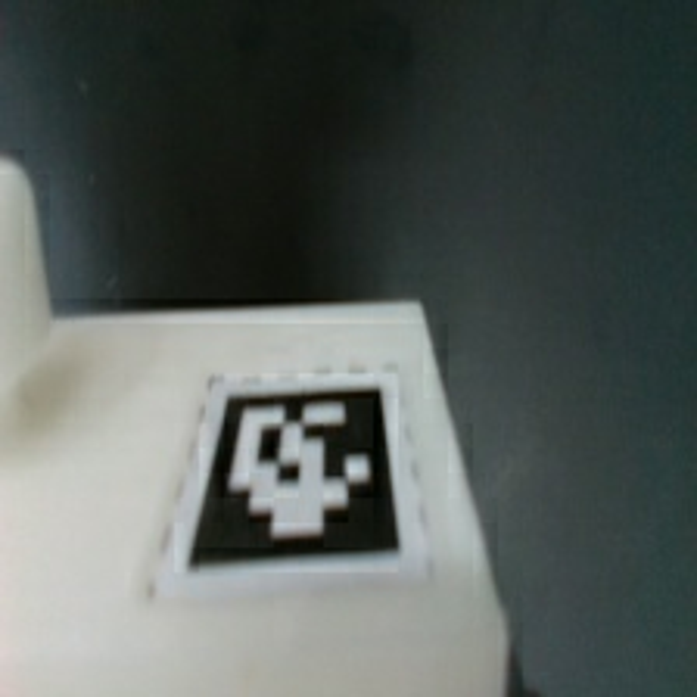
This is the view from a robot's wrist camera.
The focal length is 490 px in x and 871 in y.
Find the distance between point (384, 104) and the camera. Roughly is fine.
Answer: About 12 centimeters
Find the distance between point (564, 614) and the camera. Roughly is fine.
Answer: About 16 centimeters
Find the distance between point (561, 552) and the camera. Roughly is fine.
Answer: About 15 centimeters
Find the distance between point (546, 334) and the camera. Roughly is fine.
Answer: About 14 centimeters
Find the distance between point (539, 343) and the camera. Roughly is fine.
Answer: About 14 centimeters
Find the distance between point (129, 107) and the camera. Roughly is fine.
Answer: About 12 centimeters
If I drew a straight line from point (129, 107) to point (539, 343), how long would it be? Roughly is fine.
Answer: About 11 centimeters
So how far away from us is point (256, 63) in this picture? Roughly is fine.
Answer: About 12 centimeters
